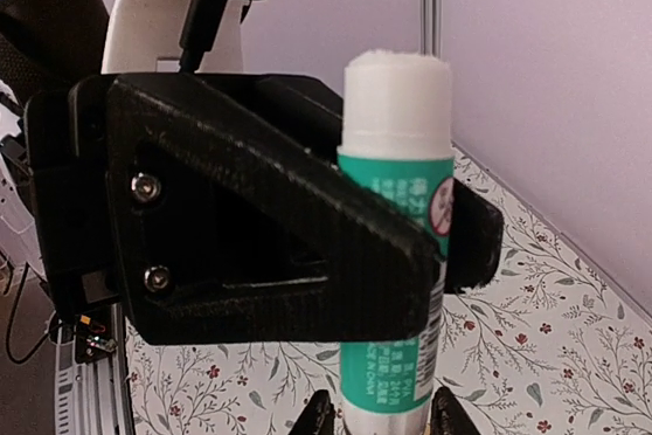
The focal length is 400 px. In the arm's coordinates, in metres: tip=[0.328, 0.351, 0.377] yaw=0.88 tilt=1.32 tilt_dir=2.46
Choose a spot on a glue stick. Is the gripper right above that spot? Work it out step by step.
Glue stick: at (397, 109)
Where the gripper would land: (380, 403)
Offset right in the picture ~ 0.007 m
Offset up in the picture ~ 0.012 m
Picture right, in the arm's axes = (cos(yaw), sin(yaw)) = (cos(0.88), sin(0.88)) = (0.637, 0.771)
Picture up, in the arm's axes = (-sin(yaw), cos(yaw)) = (-0.771, 0.637)
Move = offset right * picture right + offset up * picture up = 0.007 * (0.637, 0.771) + 0.012 * (-0.771, 0.637) = (-0.005, 0.013) m
New position = tip + move = (0.328, 0.351) + (-0.005, 0.013) = (0.323, 0.364) m
Length of the move = sqrt((-0.005)**2 + 0.013**2) = 0.014 m
Lined up (within 0.02 m)? 0.014 < 0.02, so yes
